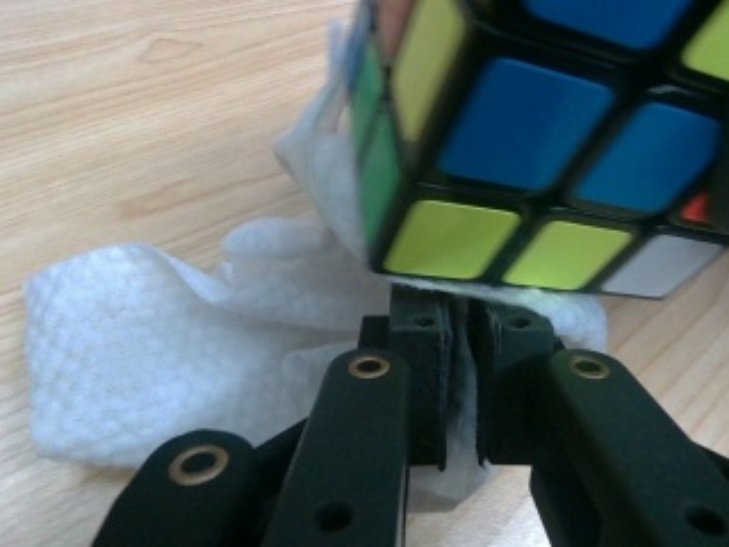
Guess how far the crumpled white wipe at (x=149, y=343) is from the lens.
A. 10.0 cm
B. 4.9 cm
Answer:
A.
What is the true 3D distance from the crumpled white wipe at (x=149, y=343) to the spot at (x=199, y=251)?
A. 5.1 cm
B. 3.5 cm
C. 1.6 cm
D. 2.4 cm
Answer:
B.
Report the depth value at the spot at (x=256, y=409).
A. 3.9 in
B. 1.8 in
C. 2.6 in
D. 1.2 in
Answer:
A.
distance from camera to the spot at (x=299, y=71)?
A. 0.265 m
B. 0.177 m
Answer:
B.
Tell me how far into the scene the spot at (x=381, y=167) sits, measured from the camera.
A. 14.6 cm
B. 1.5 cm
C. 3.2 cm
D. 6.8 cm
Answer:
D.
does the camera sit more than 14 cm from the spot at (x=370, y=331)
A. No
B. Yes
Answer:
A.
